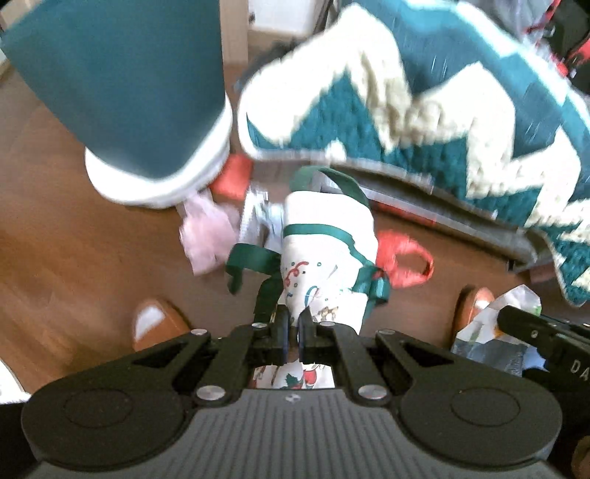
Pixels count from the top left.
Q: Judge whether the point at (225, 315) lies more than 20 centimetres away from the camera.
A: Yes.
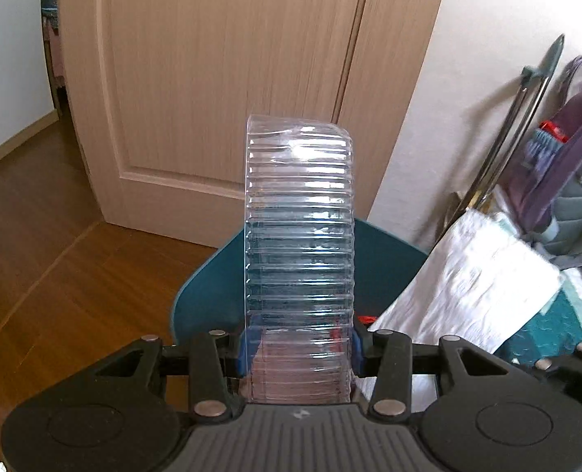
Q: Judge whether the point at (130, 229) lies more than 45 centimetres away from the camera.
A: Yes.
